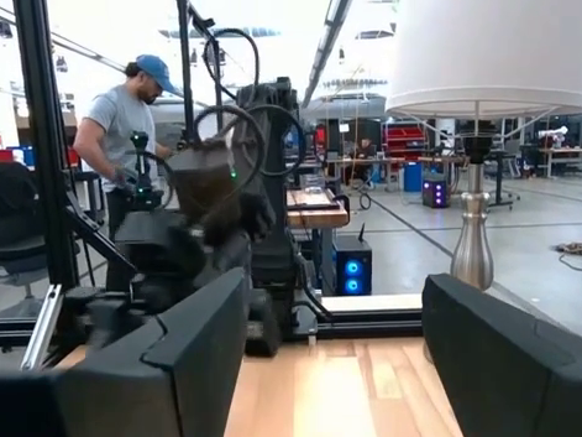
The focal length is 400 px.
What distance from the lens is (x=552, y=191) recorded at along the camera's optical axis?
6.154 m

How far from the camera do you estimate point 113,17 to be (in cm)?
478.6

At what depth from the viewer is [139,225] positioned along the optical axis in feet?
1.033

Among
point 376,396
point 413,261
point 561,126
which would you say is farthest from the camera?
point 561,126

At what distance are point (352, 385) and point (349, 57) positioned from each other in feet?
17.910

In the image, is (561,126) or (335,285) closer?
(335,285)

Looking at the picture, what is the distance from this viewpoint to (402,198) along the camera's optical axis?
680.6 centimetres

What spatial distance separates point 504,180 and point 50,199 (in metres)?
7.057

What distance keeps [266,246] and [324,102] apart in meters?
5.308

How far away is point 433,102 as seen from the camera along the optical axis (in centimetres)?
48.6

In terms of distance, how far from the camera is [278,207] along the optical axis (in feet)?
2.071

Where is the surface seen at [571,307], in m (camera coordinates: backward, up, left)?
(-2.682, -0.608, -1.919)

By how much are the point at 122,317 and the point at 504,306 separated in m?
0.307

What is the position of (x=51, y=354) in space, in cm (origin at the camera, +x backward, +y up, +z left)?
(-65.0, -21.8, 38.4)

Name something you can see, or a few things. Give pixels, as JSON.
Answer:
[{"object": "person", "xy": [125, 133]}]

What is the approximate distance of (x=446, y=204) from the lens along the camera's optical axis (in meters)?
6.319

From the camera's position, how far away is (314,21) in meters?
4.787

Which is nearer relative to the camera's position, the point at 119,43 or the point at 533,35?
the point at 533,35
